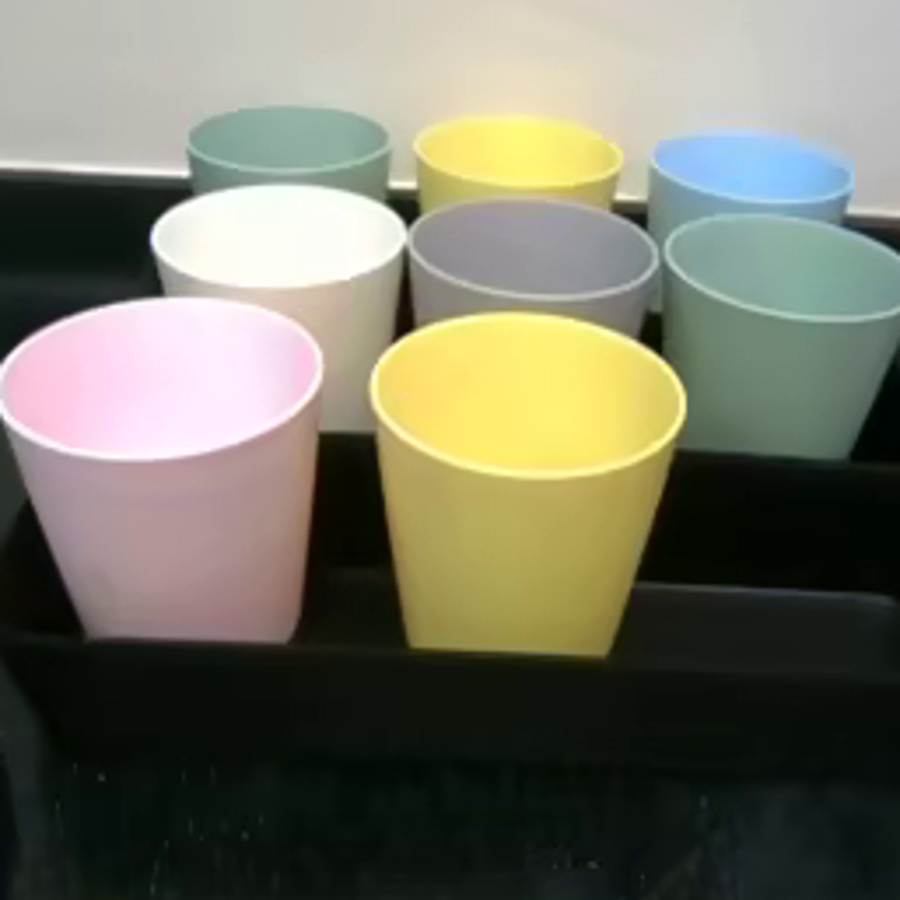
(1) A tray lid slides in from the camera's right side. Which is hidden last: the yellow cup seen at (x=530, y=407) or the pink cup seen at (x=155, y=393)?
Solution: the pink cup
(2) Reading this image like a line of English text, which would you reach first, the grey cup seen at (x=506, y=253) or the pink cup seen at (x=155, y=393)?
Solution: the pink cup
(3) If the photo were a map with north at the top, would the grey cup seen at (x=506, y=253) be south of the pink cup seen at (x=155, y=393)?
Solution: no
